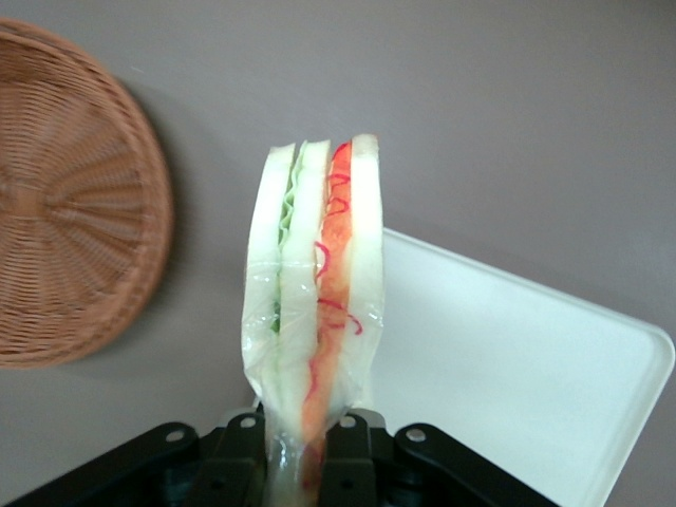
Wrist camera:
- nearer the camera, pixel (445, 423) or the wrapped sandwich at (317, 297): wrapped sandwich at (317, 297)
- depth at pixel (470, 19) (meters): 0.369
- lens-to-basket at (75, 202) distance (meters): 0.380
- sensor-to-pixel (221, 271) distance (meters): 0.403
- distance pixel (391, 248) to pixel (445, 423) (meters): 0.190
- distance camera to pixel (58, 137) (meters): 0.372
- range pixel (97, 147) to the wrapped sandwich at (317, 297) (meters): 0.344
